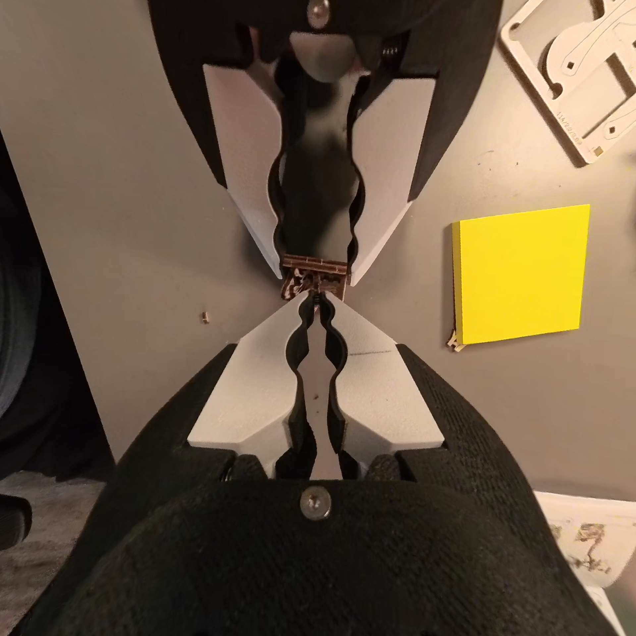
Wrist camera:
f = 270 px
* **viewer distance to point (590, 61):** 0.145 m.
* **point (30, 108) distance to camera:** 0.151 m.
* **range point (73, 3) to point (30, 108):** 0.059 m.
